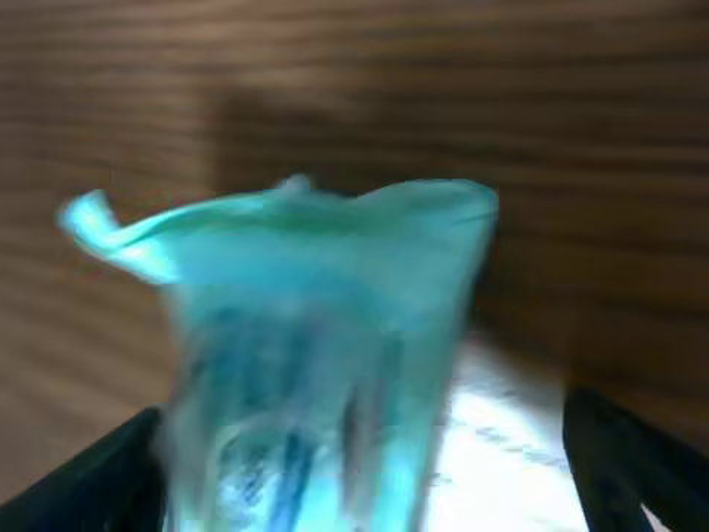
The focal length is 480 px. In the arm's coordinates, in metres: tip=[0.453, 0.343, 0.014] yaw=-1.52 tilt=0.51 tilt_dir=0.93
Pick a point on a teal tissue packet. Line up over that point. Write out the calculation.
Teal tissue packet: at (313, 280)
Spot straight below the gripper: (352, 439)
Gap right in the picture ≈ -0.004 m
Gap up in the picture ≈ 0.033 m
Picture right, in the arm's axes = (cos(yaw), sin(yaw)) = (cos(-1.52), sin(-1.52)) = (0.051, -0.999)
Picture up, in the arm's axes = (-sin(yaw), cos(yaw)) = (0.999, 0.051)
Move = gap right × picture right + gap up × picture up = -0.004 × (0.051, -0.999) + 0.033 × (0.999, 0.051) = (0.033, 0.006) m
Target = tip + move = (0.453, 0.343) + (0.033, 0.006) = (0.486, 0.349) m
Distance to move = √(0.033² + 0.006²) = 0.034 m
Lined up already (within 0.02 m)? 0.034 ≥ 0.02, so no
